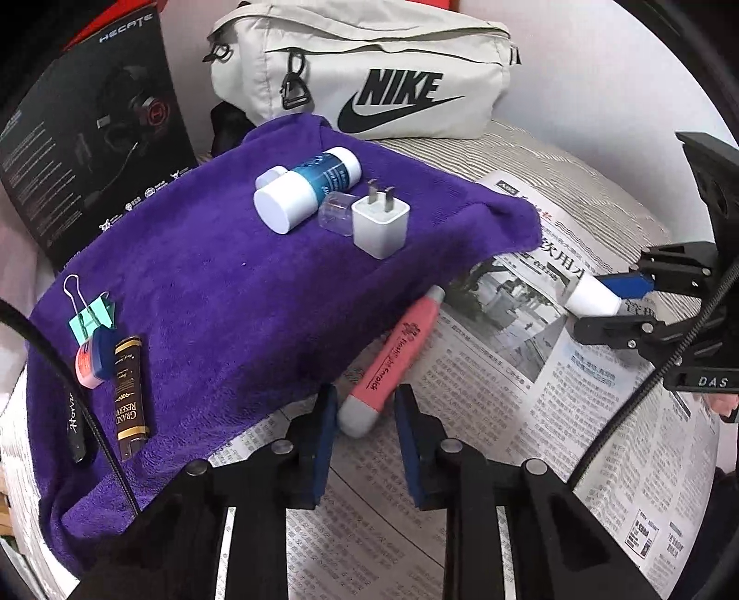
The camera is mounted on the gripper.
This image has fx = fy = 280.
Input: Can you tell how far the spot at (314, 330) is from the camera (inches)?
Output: 4.1
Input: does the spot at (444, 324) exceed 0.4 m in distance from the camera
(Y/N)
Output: N
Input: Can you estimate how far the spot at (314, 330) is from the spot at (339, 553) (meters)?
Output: 0.096
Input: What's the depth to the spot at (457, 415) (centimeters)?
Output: 12.2
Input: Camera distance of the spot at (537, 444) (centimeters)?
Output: 11.0
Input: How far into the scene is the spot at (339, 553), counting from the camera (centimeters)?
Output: 9.0
